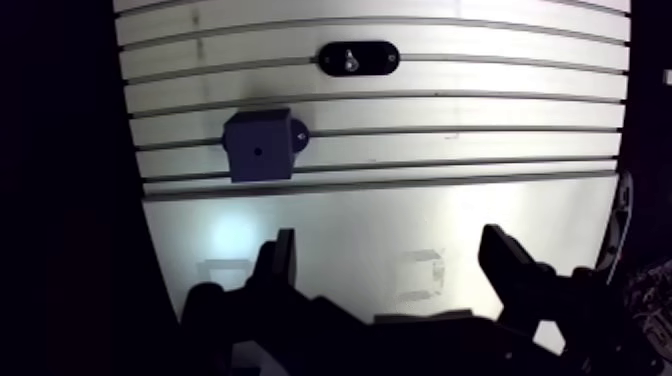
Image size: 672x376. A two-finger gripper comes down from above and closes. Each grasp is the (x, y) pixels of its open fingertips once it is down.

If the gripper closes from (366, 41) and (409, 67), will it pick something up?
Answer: No

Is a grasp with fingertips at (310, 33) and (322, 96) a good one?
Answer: No

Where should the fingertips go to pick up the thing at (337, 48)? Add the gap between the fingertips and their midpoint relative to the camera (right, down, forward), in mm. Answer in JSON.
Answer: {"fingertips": [[367, 32], [375, 83]], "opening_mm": 68, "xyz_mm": [65, -172, 472]}

